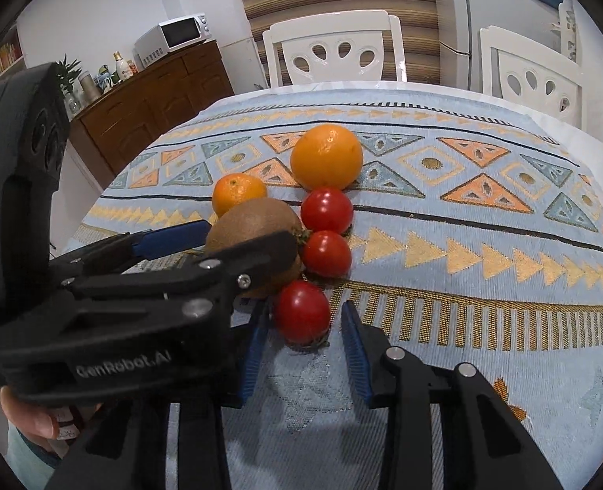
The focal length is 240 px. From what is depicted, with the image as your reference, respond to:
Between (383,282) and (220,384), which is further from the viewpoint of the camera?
(383,282)

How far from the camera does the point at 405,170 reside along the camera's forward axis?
18.6 centimetres

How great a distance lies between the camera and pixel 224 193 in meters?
0.172

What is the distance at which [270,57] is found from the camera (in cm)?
52.8

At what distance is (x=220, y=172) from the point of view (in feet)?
0.811

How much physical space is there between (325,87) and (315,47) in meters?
0.246

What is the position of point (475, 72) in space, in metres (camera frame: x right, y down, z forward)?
(0.704, -0.707, 0.612)

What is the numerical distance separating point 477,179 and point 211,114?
0.478 m

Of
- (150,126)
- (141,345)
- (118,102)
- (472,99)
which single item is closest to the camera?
(141,345)

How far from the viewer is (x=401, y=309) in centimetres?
12.2

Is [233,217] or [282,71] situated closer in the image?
[233,217]

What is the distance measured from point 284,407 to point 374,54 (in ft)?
2.373

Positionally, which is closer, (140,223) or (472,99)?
(140,223)

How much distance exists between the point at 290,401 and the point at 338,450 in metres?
0.036

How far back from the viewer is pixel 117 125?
846 millimetres

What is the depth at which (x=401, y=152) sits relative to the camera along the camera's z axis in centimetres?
20.1

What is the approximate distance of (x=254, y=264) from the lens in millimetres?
86

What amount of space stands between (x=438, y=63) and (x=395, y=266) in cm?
170.6

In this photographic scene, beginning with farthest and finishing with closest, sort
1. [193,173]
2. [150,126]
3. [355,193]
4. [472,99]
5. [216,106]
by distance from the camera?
[150,126], [216,106], [472,99], [193,173], [355,193]

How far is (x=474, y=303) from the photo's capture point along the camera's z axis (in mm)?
111

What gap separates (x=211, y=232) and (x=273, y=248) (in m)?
0.050

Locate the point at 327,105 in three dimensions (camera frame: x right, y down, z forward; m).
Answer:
(0.035, -0.189, 0.292)

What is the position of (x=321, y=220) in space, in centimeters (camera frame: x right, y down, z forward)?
(1.2, -1.5, 14.4)
